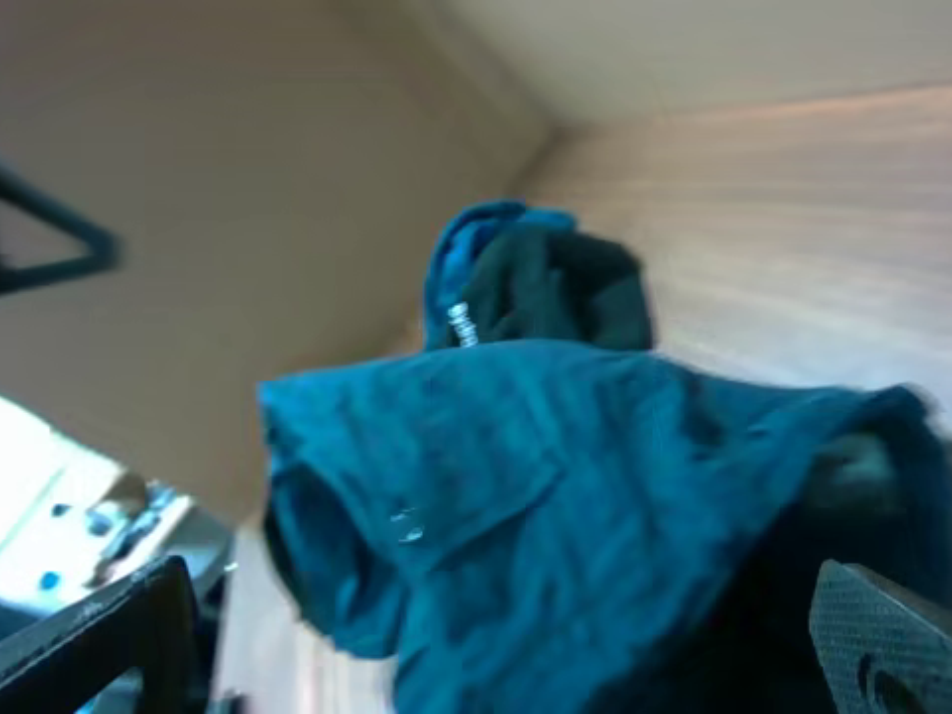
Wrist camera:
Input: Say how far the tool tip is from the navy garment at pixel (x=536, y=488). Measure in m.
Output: Roughly 0.187 m.
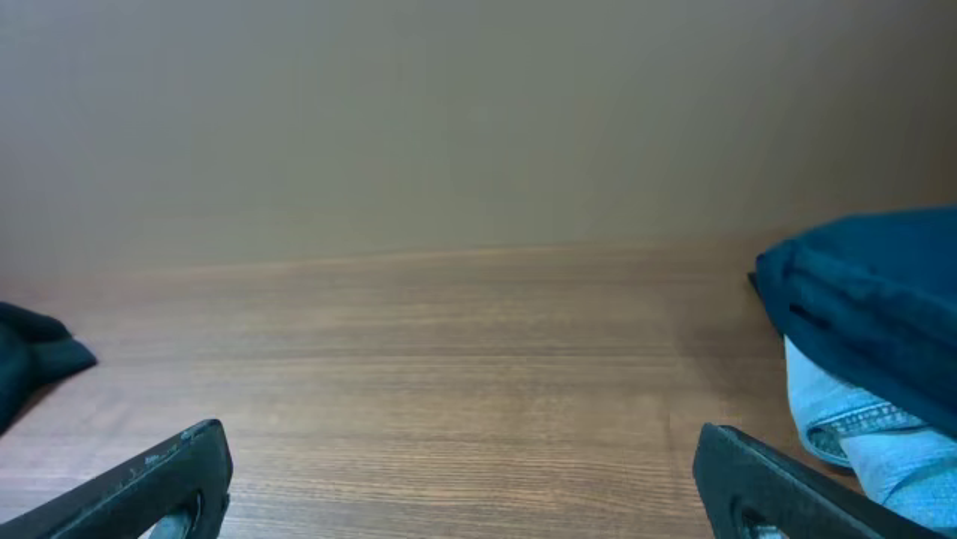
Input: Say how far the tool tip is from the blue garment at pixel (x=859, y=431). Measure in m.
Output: Roughly 0.270 m.
